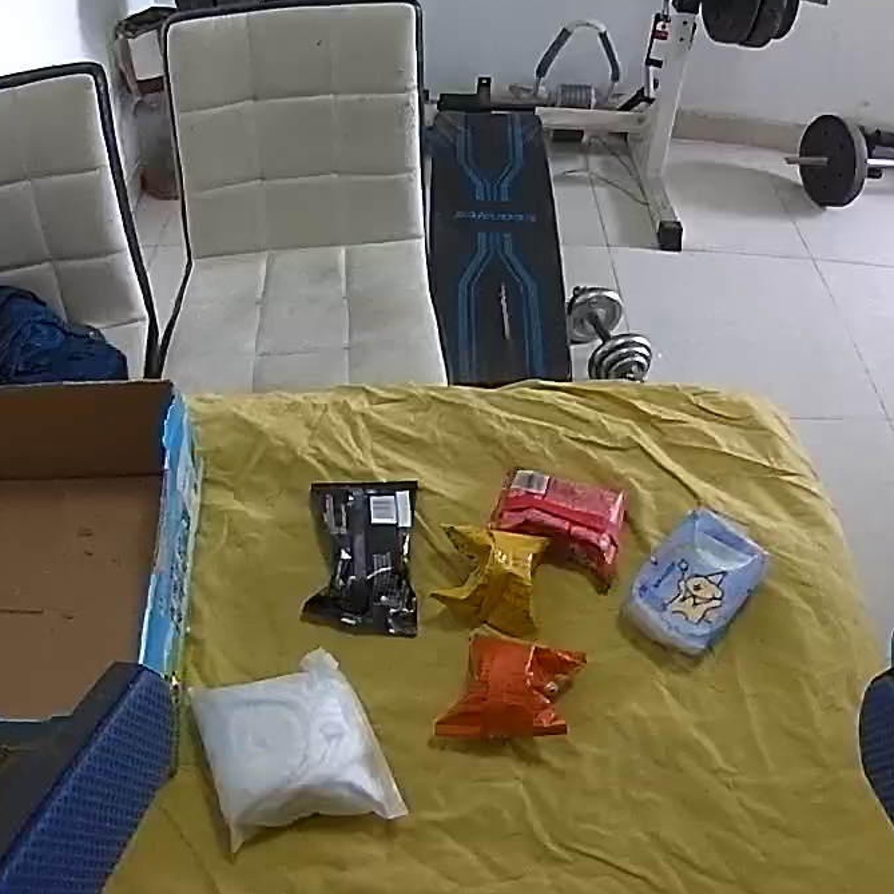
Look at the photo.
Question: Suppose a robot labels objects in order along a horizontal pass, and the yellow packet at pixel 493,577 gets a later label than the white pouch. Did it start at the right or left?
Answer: left

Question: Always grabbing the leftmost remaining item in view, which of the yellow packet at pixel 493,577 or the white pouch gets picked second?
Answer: the yellow packet

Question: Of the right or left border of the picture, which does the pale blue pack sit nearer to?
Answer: right

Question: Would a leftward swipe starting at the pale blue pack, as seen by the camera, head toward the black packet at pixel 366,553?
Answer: yes

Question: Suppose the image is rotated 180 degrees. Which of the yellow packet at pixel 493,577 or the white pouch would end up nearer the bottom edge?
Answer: the yellow packet

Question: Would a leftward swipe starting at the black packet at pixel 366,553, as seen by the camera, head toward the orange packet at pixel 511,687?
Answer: no

